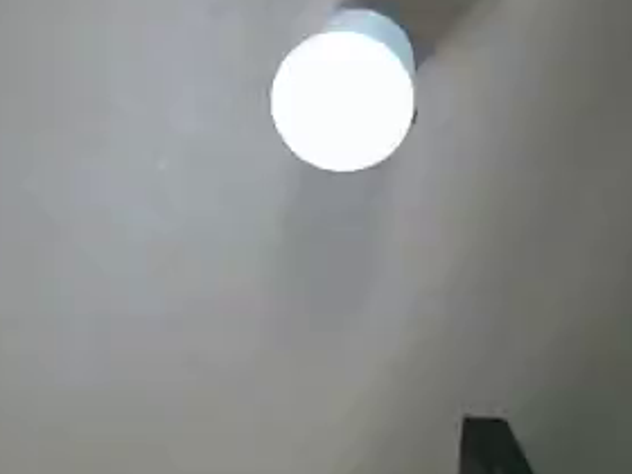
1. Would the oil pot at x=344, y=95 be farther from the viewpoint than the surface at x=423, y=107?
no
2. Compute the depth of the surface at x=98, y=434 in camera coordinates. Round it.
64 centimetres
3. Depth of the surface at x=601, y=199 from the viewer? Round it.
55 centimetres
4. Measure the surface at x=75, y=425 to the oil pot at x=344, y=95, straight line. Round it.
38 centimetres
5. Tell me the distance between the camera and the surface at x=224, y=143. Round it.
56 centimetres
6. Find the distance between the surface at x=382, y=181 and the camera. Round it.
56 centimetres
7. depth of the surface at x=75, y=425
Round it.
64 centimetres
